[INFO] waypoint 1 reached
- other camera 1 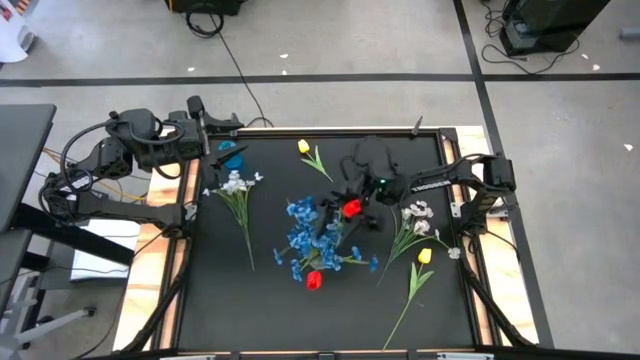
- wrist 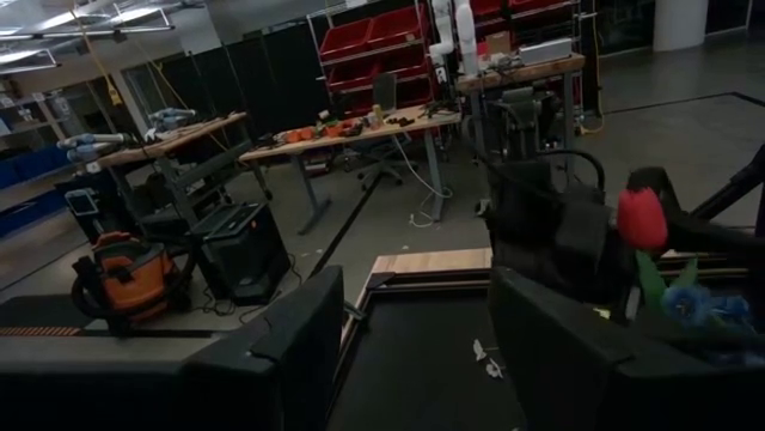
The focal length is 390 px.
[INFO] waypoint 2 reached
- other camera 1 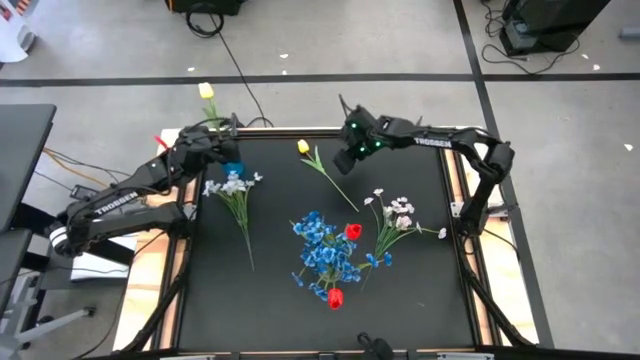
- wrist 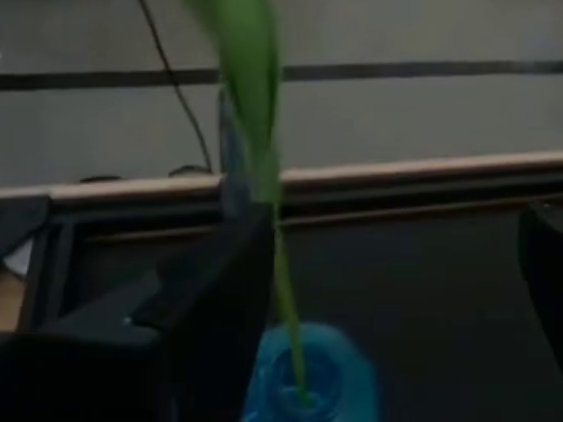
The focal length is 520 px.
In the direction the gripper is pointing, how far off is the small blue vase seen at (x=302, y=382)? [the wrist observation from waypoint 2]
54 millimeters
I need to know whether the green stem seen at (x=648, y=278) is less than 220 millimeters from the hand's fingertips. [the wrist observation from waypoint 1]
No
